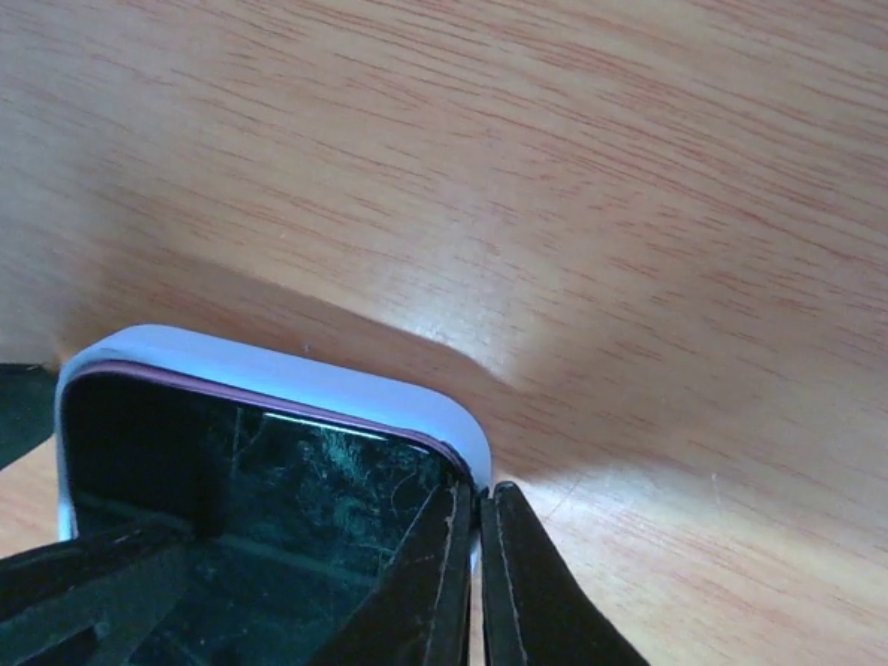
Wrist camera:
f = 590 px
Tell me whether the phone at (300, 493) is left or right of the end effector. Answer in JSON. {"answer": "left"}
